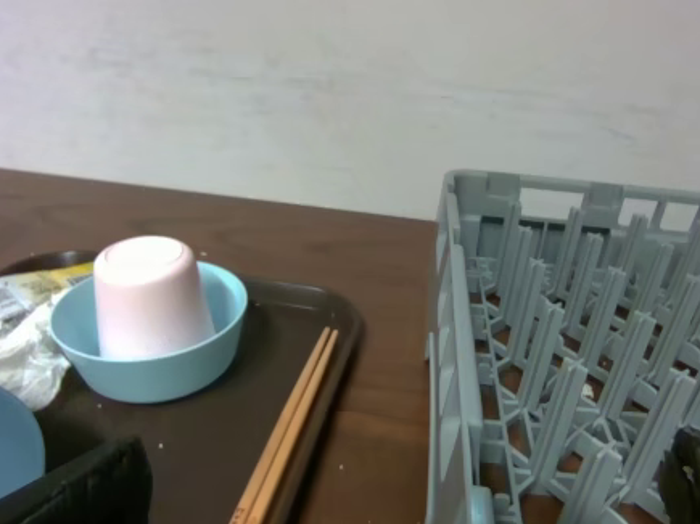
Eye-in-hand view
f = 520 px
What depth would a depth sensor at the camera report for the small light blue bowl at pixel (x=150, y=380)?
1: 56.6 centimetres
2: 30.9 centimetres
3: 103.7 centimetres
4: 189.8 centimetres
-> 2
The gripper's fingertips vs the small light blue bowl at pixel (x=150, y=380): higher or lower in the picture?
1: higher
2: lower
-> 2
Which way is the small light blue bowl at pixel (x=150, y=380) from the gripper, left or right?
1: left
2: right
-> 1
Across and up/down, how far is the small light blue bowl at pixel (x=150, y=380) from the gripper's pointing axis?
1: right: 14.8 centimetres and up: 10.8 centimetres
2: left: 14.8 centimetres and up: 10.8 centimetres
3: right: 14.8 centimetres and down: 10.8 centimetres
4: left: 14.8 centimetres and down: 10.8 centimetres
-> 4
